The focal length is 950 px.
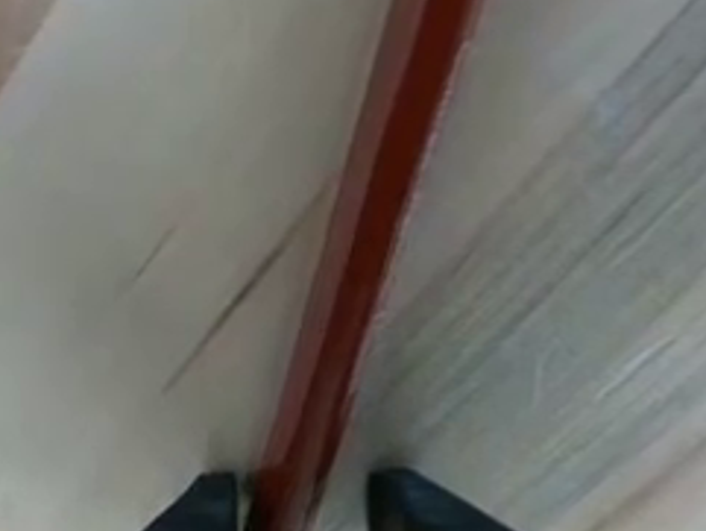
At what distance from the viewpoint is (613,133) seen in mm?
89

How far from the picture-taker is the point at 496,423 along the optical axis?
0.10m

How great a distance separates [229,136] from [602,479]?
2.15 inches

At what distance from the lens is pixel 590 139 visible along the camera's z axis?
0.09m

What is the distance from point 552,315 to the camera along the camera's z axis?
9.6 cm

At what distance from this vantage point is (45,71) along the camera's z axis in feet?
0.27

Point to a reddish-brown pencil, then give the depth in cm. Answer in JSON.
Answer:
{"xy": [399, 139], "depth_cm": 8.7}

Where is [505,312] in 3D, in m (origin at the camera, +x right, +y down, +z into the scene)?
(0.014, 0.005, 0.096)

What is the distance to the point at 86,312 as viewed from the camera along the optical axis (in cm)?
9.2

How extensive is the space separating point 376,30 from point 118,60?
0.073 ft

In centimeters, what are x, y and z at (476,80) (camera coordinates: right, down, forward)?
(1.0, -1.6, 8.6)

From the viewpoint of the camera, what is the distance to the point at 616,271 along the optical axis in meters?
0.10

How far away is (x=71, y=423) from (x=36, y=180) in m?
0.03

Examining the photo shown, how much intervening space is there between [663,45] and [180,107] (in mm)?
41

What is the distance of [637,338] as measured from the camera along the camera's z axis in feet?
0.32
